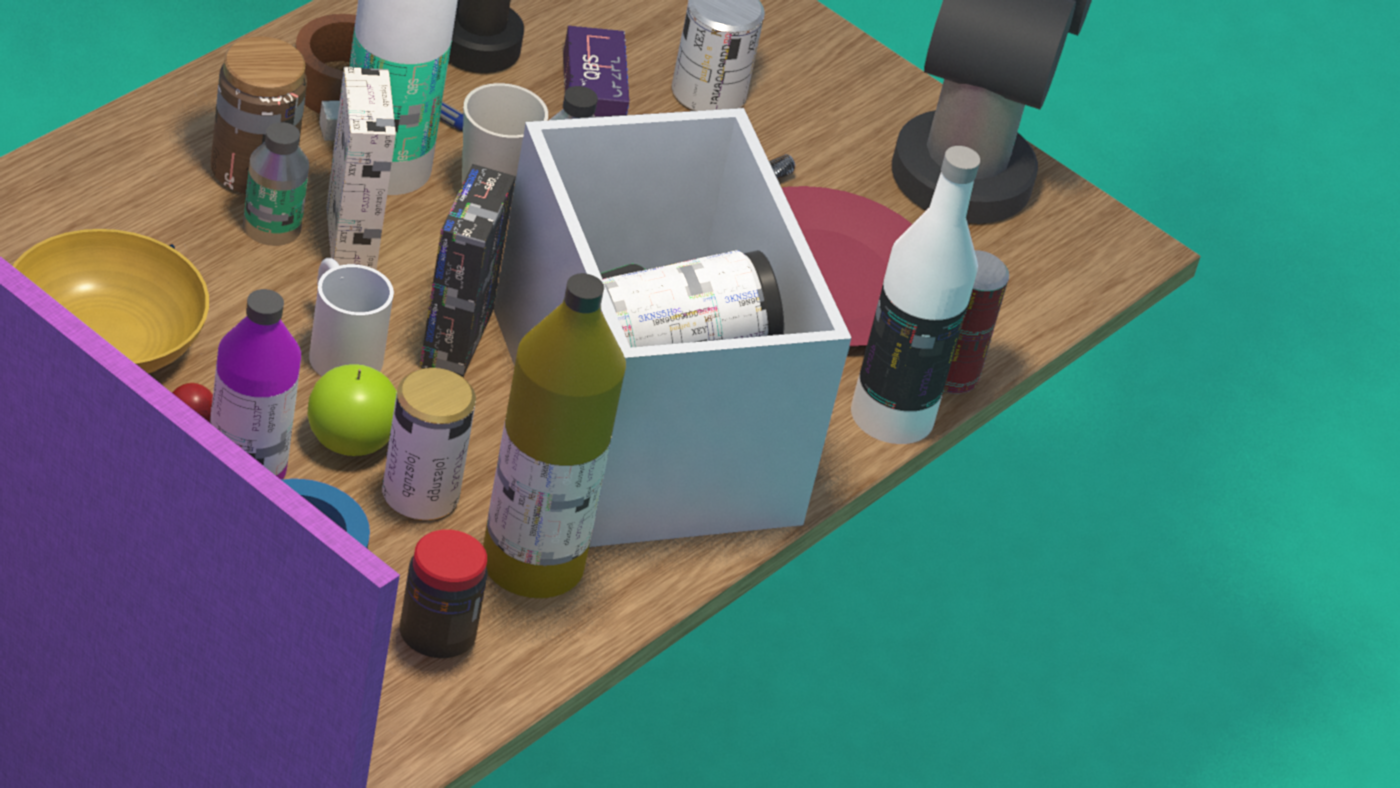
(1) I need the actual distance from the mug seen at (350, 317) to the box seen at (360, 167), not the on-screen one.
Solution: Looks like 0.15 m.
(2) How far off is the mug seen at (350, 317) from whoever took this picture?
Solution: It's roughly 3.24 m from the lens.
(3) distance from camera to the can seen at (717, 53)?
Solution: About 3.60 m.
(4) Estimate the real-world distance between the can seen at (717, 53) and the spot at pixel (817, 86).
Solution: Straight line: 0.16 m.
(5) whats closer to the camera the spot at pixel (1346, 457) or the box seen at (360, 167)
Solution: the box seen at (360, 167)
